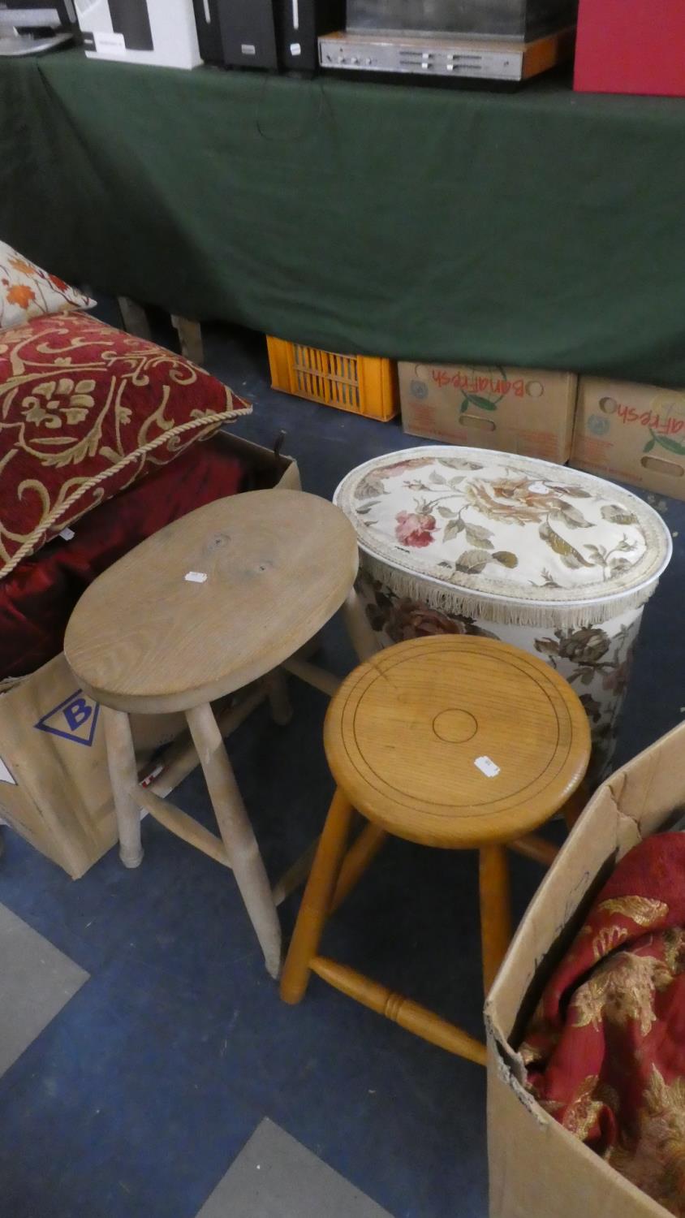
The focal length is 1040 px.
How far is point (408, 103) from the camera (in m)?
1.89
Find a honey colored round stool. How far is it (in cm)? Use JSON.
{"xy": [438, 792], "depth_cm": 113.9}
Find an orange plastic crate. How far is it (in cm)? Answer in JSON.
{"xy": [335, 379], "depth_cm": 247.3}
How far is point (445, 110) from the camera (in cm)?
185.4
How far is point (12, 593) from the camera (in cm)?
138.2
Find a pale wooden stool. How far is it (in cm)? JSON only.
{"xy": [211, 652], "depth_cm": 122.0}
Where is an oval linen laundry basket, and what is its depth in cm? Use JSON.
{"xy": [509, 562], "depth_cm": 140.0}
